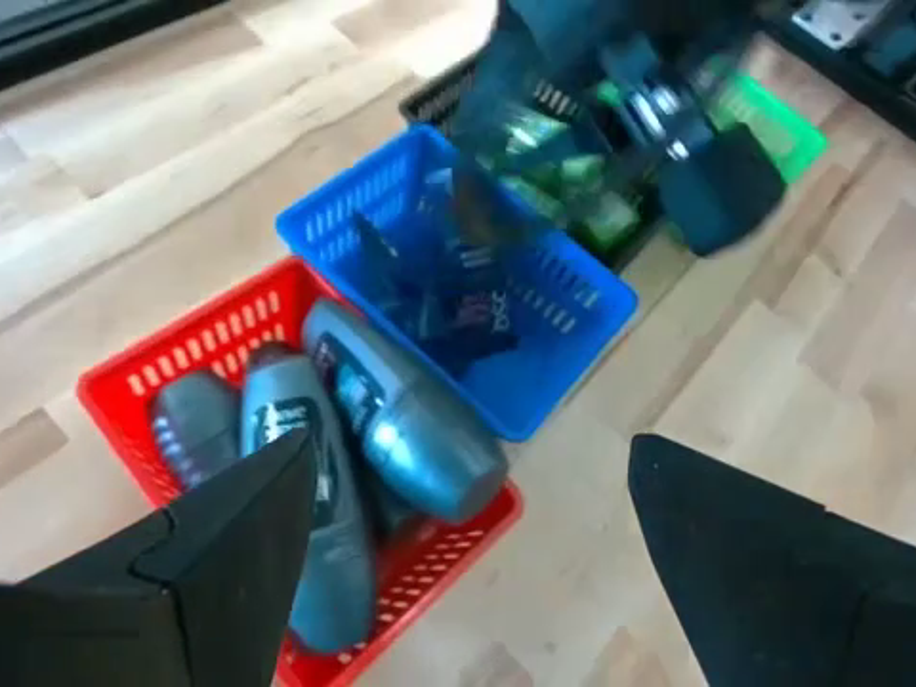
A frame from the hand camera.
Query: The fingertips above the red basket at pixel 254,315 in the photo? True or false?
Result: False.
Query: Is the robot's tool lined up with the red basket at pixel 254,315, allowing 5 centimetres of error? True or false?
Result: false
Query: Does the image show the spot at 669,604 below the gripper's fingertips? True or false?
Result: True.
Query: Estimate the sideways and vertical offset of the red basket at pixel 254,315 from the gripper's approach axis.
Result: It's 0.09 metres left and 0.03 metres down.
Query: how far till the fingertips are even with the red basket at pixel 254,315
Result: Close to 0.19 metres.
